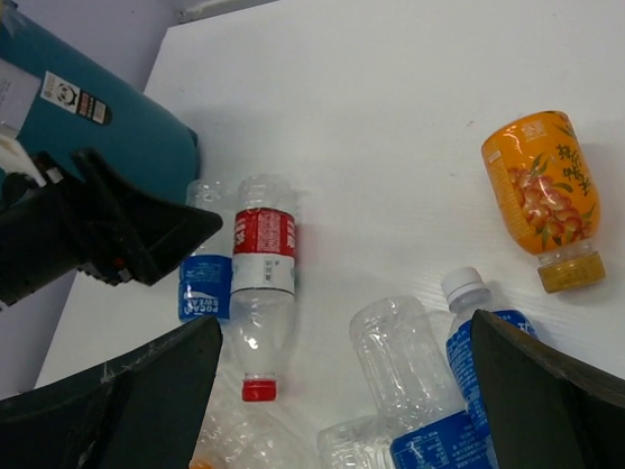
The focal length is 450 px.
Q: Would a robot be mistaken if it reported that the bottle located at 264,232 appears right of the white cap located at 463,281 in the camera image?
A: yes
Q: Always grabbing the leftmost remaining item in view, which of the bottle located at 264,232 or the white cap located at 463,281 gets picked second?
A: the white cap
